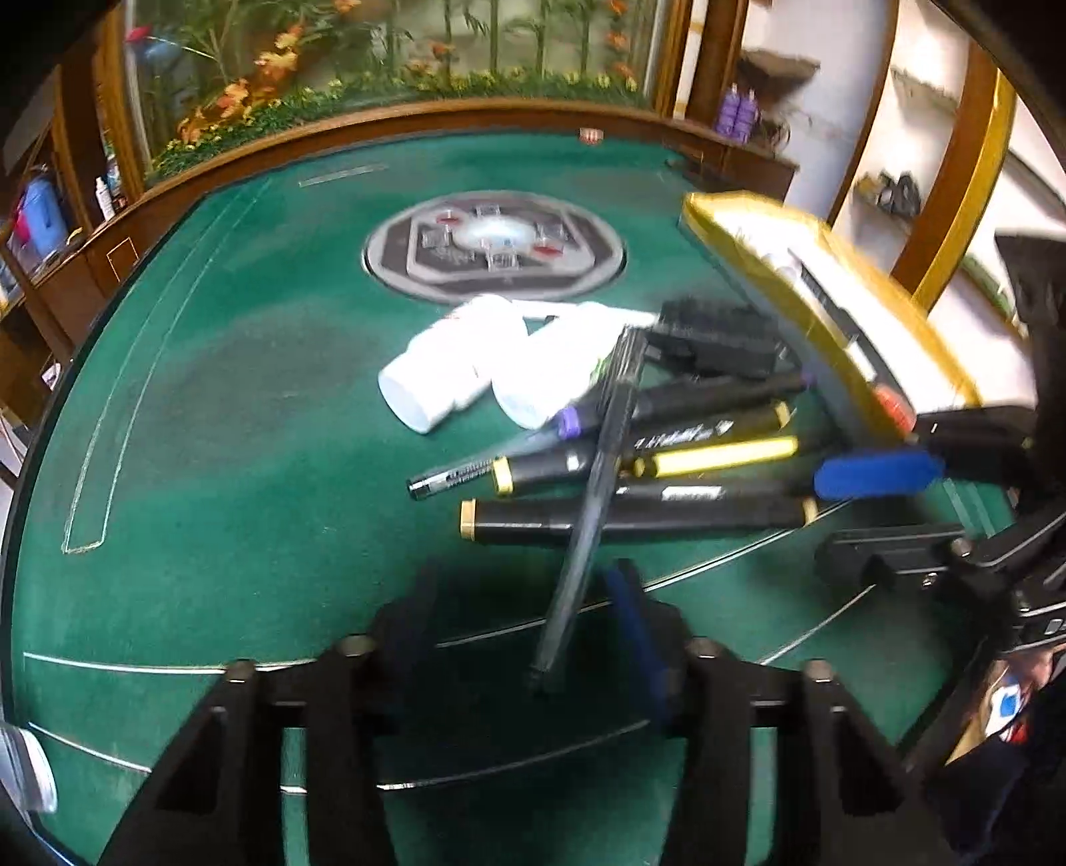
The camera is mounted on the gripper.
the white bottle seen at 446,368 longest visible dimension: 7 centimetres
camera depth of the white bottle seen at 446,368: 15 centimetres
